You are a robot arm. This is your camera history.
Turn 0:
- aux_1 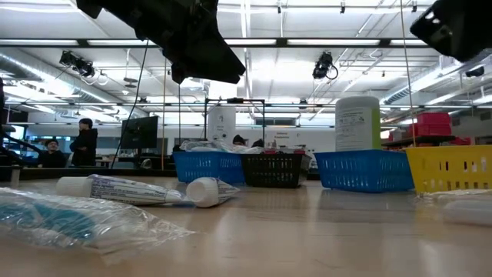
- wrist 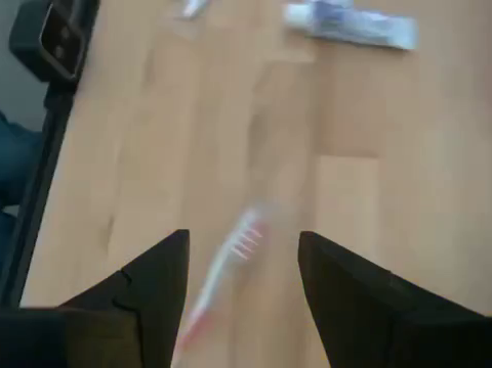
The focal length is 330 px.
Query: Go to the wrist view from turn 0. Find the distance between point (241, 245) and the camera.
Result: Roughly 22.6 centimetres from the viewpoint.
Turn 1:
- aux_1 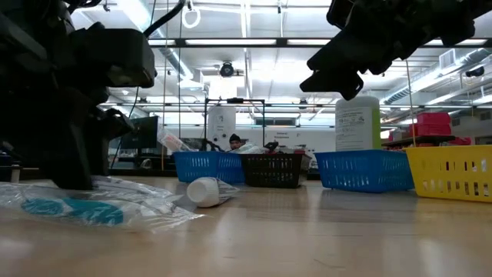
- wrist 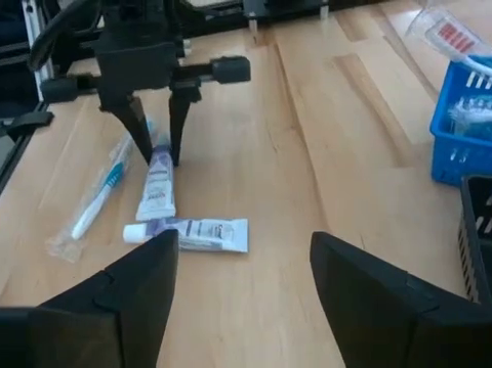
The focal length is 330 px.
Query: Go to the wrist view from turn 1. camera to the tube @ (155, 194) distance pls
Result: The camera is 28.8 centimetres from the tube @ (155, 194).
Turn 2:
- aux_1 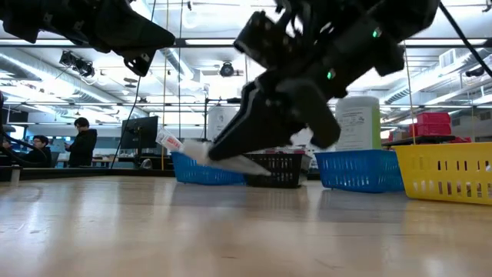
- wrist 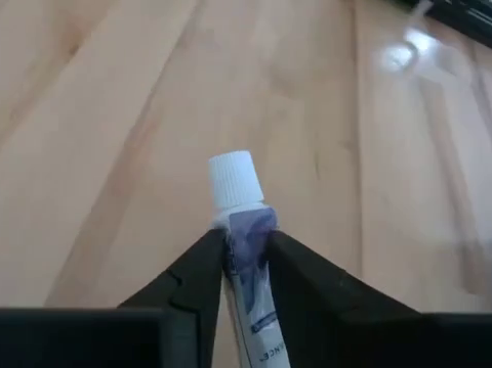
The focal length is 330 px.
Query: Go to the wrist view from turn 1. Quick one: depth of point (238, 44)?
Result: 49.2 centimetres or so.
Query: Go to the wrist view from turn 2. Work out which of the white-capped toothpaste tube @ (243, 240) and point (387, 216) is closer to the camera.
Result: The white-capped toothpaste tube @ (243, 240), it seems.
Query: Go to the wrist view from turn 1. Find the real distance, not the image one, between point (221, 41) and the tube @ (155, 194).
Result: approx 31.7 centimetres
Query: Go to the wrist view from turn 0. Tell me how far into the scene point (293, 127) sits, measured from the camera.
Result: It's roughly 25.1 centimetres from the lens.
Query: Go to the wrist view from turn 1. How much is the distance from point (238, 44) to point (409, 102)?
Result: It comes to 25.7 centimetres.
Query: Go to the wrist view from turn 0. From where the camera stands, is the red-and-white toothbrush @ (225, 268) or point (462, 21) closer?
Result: The red-and-white toothbrush @ (225, 268) is closer.
